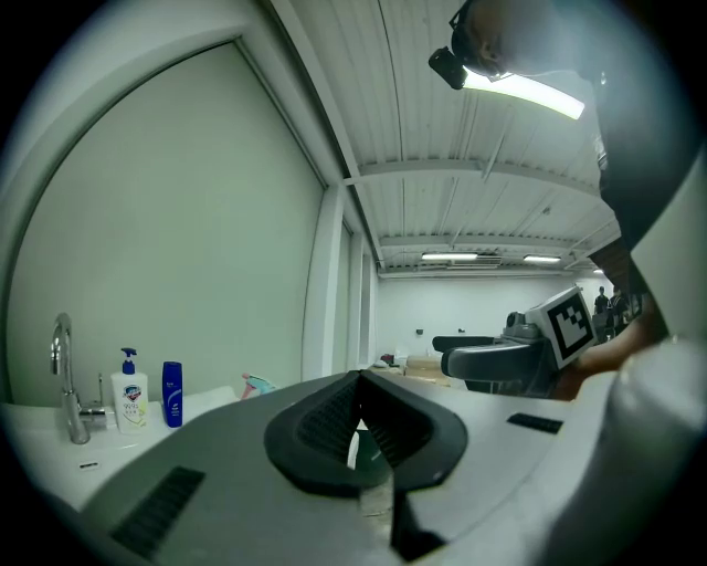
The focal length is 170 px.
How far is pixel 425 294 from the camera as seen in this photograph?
4316mm

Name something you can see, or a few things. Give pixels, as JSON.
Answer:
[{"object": "ceiling strip lamp", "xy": [521, 91]}]

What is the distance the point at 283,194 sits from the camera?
103.5 cm

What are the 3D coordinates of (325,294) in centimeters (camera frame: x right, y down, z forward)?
(-24.8, 7.7, 136.1)

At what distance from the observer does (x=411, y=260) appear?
166.09 inches

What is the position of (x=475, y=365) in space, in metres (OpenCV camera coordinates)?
(0.098, 0.066, 0.112)

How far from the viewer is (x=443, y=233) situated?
10.031ft

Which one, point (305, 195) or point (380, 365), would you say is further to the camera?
point (380, 365)

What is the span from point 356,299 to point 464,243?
2.452 m

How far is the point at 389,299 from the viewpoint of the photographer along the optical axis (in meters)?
4.515

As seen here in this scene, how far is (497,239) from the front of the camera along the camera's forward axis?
2.773m

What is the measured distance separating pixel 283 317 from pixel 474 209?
305.8 centimetres

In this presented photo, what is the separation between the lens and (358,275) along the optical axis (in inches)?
99.10

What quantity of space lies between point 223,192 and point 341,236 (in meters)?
1.757

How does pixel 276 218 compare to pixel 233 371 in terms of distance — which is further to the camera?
pixel 276 218

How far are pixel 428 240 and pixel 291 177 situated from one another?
285.2 cm

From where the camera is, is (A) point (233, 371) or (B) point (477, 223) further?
(B) point (477, 223)

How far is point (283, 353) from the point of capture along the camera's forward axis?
1001mm
